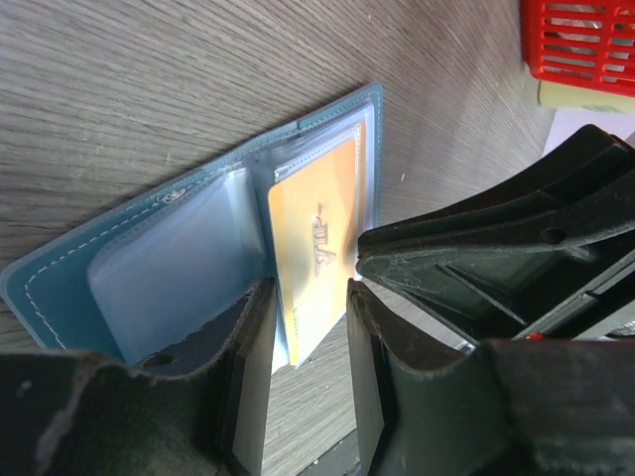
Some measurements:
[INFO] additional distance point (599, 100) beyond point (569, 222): 0.299 m
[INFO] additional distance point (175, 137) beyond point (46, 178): 0.023 m
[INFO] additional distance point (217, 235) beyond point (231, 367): 0.053 m
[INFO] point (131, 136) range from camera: 0.100 m
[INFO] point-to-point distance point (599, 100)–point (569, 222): 0.409 m
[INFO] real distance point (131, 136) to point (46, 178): 0.022 m
